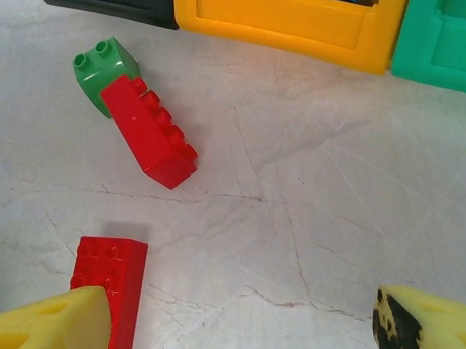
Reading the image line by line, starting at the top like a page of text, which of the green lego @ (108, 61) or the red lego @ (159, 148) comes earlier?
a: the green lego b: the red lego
a: the green lego
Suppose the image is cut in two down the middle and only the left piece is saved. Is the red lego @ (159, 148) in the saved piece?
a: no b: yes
b: yes
